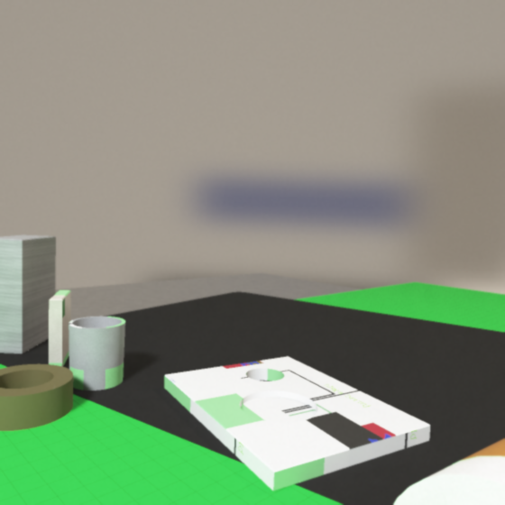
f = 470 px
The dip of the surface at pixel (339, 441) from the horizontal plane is 0 degrees.
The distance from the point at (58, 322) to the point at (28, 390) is 9cm.
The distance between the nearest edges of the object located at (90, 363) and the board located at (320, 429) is 3cm.
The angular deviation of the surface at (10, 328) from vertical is 0 degrees.
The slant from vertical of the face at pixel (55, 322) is 0 degrees.
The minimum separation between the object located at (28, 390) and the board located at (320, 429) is 6cm.
